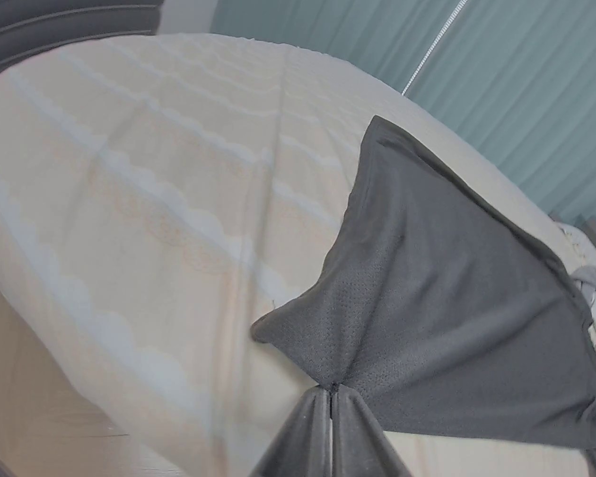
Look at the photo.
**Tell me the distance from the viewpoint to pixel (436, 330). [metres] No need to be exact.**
About 0.14 m.

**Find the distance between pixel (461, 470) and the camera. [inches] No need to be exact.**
I'd say 3 in.

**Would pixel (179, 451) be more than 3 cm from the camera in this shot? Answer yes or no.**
Yes.

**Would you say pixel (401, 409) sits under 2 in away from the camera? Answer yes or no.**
No.

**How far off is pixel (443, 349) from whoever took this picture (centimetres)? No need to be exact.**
The depth is 13 cm.

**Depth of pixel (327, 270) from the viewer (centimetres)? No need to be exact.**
Approximately 15 cm.

